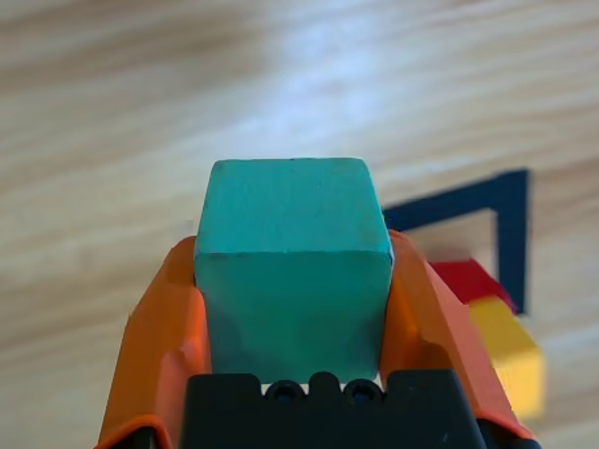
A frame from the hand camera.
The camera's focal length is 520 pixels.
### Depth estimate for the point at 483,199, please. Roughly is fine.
28 centimeters.

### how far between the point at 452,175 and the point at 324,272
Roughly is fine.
18 centimeters.

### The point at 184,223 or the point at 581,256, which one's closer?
The point at 184,223.

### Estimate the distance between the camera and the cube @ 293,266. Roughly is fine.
11 centimeters.

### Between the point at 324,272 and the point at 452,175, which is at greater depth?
The point at 452,175.

